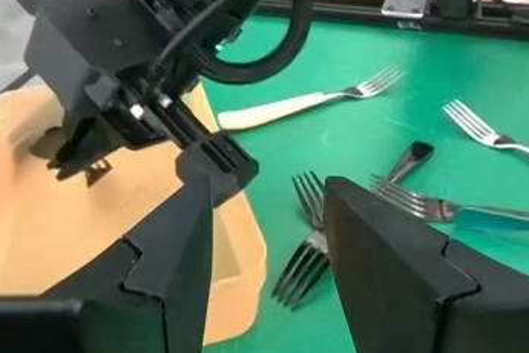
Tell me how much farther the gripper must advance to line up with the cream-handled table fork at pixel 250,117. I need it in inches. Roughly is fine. 14 inches.
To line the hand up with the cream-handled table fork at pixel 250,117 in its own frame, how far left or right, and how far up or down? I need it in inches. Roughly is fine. 1 inch to the right and 5 inches down.
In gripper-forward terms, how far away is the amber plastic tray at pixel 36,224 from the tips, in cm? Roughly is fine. 25 centimeters.
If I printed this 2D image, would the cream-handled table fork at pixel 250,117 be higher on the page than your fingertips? Yes.
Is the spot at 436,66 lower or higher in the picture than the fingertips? In the picture, the spot at 436,66 appears higher than the fingertips.
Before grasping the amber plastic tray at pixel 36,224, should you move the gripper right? No.
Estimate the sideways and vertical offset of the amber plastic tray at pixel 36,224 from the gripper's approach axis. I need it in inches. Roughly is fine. You'd move 6 inches left and 7 inches down.
